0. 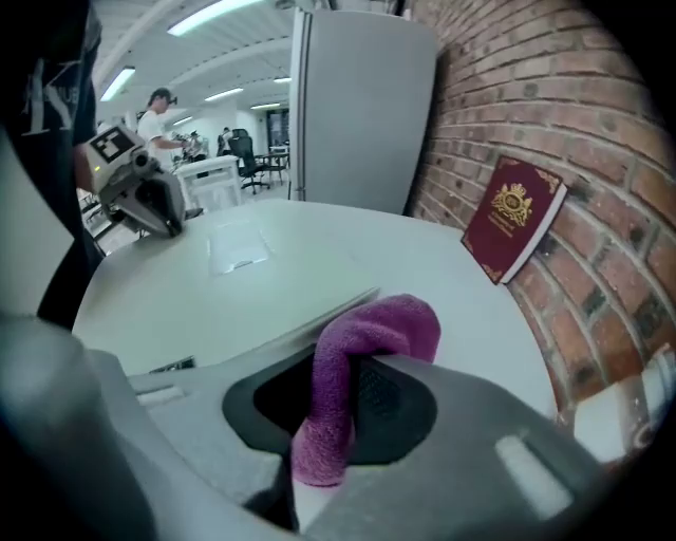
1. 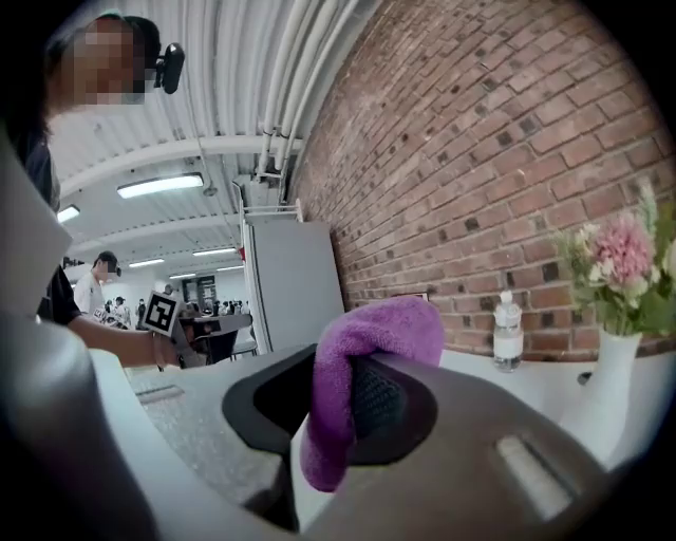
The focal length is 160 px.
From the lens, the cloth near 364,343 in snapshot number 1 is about 8.1 cm away.
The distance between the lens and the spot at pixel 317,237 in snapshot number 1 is 103.5 cm.
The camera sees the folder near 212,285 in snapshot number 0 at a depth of 19.0 cm.
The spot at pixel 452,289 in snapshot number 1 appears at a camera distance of 45.9 cm.
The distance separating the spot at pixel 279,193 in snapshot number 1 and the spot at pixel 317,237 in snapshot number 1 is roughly 151.2 cm.
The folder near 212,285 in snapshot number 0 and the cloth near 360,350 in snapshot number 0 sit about 21.4 cm from each other.
